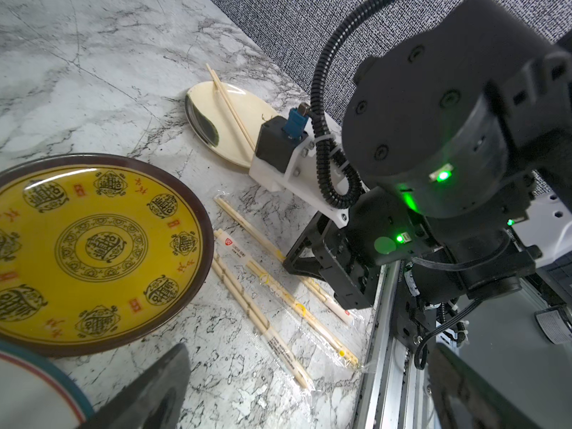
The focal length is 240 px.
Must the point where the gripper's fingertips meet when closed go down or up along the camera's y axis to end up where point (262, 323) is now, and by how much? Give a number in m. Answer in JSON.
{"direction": "down", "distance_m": 0.039}

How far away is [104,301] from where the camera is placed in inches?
6.84

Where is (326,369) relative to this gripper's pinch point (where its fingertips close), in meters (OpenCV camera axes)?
(0.032, 0.086, 0.129)

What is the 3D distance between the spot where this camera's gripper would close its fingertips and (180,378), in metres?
0.05

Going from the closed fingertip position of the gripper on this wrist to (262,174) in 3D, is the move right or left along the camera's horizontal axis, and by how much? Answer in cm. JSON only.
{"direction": "left", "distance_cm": 2.5}

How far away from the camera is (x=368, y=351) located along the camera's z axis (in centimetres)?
25.4

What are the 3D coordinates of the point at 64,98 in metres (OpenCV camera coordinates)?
(-0.203, -0.100, 0.240)

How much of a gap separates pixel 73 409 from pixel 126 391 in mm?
99

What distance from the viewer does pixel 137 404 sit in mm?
68

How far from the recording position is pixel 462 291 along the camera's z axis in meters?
0.28

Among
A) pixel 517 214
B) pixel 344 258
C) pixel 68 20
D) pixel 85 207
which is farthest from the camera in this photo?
pixel 68 20

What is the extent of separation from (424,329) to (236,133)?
0.35 metres

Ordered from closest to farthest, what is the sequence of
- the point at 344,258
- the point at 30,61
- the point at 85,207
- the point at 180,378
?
the point at 180,378, the point at 344,258, the point at 85,207, the point at 30,61

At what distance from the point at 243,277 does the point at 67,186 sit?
0.498 feet

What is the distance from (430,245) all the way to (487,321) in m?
0.40

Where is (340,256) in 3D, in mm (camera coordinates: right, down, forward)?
(41, 29, 171)

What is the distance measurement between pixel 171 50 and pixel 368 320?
431mm

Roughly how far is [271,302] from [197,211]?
0.350ft

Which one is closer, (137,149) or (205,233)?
(205,233)

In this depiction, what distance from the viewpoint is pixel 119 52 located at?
0.30m

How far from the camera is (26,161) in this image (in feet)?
0.66

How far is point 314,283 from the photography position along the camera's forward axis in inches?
10.45

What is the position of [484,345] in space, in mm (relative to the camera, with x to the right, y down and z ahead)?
(322, 198, 359)

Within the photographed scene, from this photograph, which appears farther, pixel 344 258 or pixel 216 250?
pixel 216 250

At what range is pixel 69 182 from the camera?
0.654ft

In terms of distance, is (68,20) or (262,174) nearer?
(262,174)

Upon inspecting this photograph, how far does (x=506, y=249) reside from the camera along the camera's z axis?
23.7 centimetres
